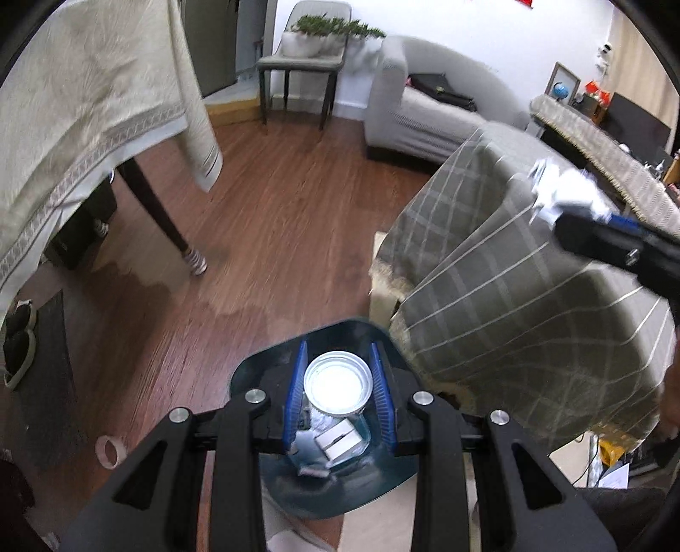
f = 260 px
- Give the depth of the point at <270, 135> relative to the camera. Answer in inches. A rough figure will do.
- Roughly 47in
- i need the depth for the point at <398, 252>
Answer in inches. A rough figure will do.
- Roughly 16in
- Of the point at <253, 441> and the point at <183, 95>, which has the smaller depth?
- The point at <253, 441>
